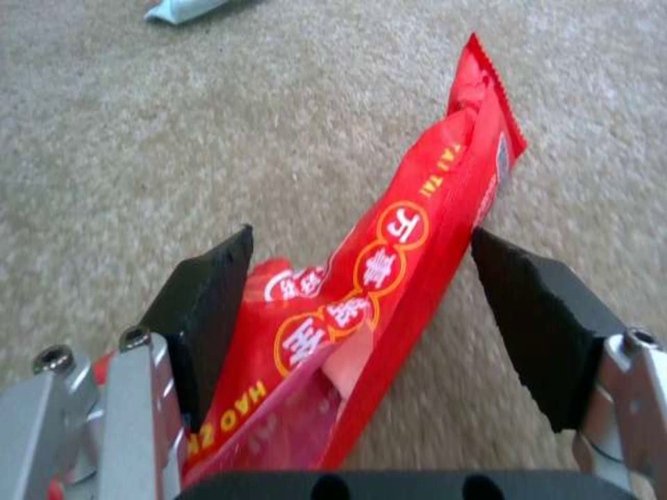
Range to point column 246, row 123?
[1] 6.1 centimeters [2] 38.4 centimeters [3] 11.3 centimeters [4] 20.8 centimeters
[4] 20.8 centimeters
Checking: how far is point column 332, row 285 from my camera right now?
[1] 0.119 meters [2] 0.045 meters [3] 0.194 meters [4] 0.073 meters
[1] 0.119 meters
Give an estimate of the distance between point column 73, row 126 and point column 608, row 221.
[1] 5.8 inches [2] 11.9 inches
[2] 11.9 inches
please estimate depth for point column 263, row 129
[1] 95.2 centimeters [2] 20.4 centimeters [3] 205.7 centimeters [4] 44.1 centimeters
[2] 20.4 centimeters
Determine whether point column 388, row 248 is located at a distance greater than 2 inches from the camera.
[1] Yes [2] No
[1] Yes
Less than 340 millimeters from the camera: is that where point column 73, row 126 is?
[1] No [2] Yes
[2] Yes
